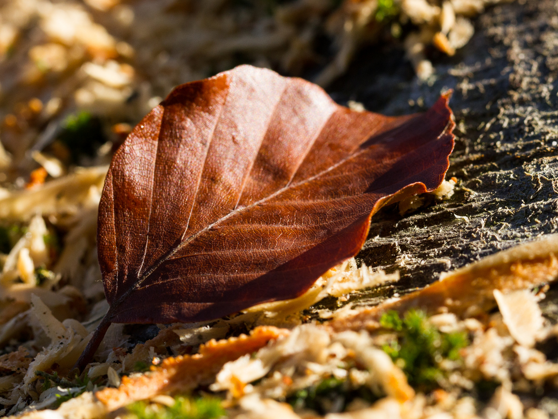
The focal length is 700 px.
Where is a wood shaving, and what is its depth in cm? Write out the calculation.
Position in the image: (186, 368)
Opposite edges: (103, 402), (285, 330)
Span in pixels = √((285 − 103)² + (402 − 330)²) = 196 px
Actual span ≈ 3.1 cm
Depth = focal length × actual span ÷ span in pixels = 700 × 3.1 ÷ 196 = 11.1 cm
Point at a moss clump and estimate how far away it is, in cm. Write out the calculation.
Position in the image: (420, 347)
Opposite edges: (383, 314), (443, 373)
Span in pixels = √((443 − 383)² + (373 − 314)²) = 84 px
Actual span ≈ 1.3 cm
Depth = focal length × actual span ÷ span in pixels = 700 × 1.3 ÷ 84 = 10.8 cm
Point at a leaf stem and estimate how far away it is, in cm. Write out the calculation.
Position in the image: (93, 344)
Opposite edges: (78, 370), (108, 315)
Span in pixels = √((108 − 78)² + (370 − 315)²) = 63 px
Actual span ≈ 1.1 cm
Depth = focal length × actual span ÷ span in pixels = 700 × 1.1 ÷ 63 = 12.2 cm
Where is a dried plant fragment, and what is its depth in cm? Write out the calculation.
Position in the image: (252, 193)
Opposite edges: (98, 255), (449, 112)
Span in pixels = √((449 − 98)² + (255 − 112)²) = 379 px
Actual span ≈ 6.9 cm
Depth = focal length × actual span ÷ span in pixels = 700 × 6.9 ÷ 379 = 12.7 cm
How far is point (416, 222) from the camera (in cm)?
13.9
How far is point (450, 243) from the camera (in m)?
0.130
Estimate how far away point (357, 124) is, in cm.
14.6
